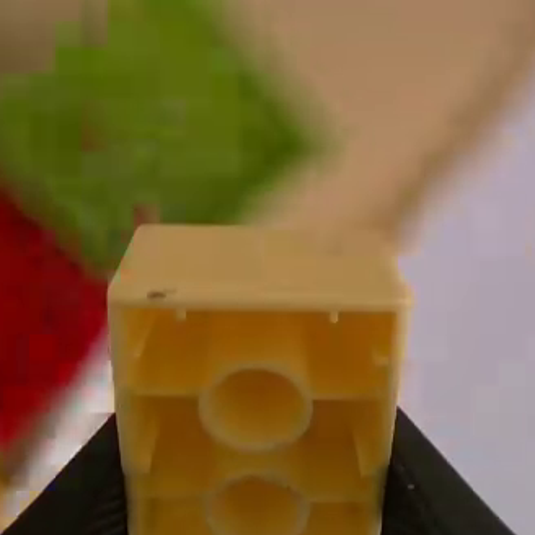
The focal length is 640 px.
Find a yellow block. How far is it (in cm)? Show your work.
Location: (255, 276)
Opposite edges: (116, 410), (393, 410)
Size in pixels = 393 − 116 = 277 px
True size ≈ 3.1 cm
Depth = focal length × true size ÷ size in pixels = 640 × 3.1 ÷ 277 = 7.2 cm
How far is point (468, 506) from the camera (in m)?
0.06
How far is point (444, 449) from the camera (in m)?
0.23
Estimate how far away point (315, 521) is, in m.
0.08
